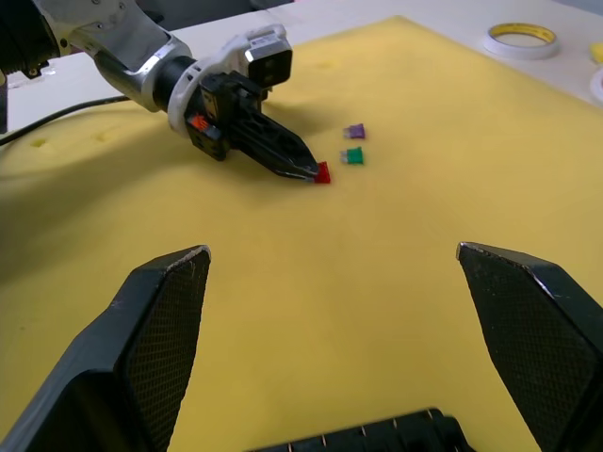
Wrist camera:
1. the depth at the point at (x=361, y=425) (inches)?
6.0
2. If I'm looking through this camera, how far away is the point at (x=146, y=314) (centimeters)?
6.3
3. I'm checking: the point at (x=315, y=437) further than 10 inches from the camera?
Nope
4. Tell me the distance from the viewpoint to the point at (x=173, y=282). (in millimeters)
75
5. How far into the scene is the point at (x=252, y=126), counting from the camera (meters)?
0.285
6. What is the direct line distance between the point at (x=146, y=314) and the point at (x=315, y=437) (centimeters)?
11.9
